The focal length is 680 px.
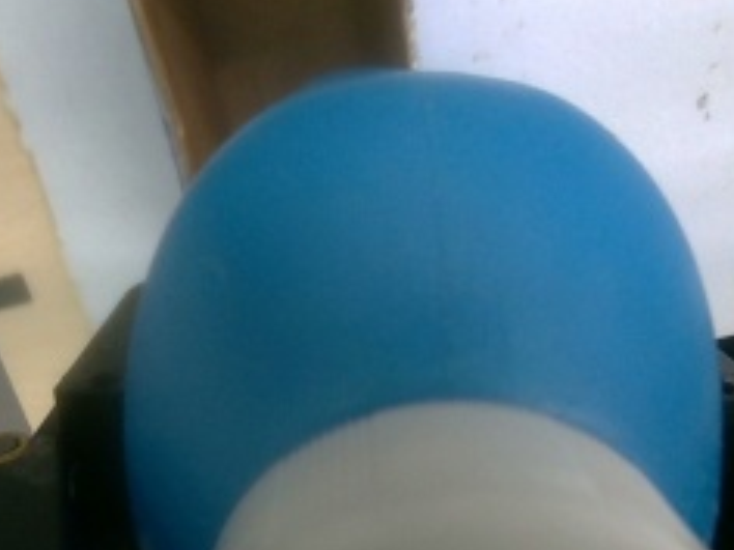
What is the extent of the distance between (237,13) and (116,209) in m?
0.142

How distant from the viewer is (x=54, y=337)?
45.7 cm

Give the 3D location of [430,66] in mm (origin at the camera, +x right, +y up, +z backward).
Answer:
(37, 124, -413)

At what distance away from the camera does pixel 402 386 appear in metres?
0.073

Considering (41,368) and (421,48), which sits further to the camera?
(41,368)

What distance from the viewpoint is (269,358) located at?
7.5 cm

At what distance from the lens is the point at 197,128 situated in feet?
0.964

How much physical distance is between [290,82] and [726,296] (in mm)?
322

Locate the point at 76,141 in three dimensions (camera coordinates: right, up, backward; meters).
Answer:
(-0.181, 0.083, -0.408)

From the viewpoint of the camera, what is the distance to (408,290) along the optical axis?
0.075 meters

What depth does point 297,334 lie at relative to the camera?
0.075 metres

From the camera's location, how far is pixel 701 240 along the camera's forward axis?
0.461 meters

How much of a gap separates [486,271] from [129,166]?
1.251 ft

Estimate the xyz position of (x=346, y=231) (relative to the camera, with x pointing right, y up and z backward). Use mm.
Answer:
(-3, 5, -78)

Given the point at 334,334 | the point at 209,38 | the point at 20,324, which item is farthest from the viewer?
the point at 20,324

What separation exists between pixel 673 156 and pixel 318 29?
23.5cm

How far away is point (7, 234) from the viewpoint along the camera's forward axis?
0.434m

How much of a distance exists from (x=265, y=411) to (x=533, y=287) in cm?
3.3

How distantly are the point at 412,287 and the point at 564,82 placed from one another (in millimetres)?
384

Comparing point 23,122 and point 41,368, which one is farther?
point 41,368

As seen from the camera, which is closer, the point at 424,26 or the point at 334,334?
the point at 334,334

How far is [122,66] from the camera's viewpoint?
0.399 meters

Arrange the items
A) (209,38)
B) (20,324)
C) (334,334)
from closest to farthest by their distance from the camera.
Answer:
(334,334) < (209,38) < (20,324)
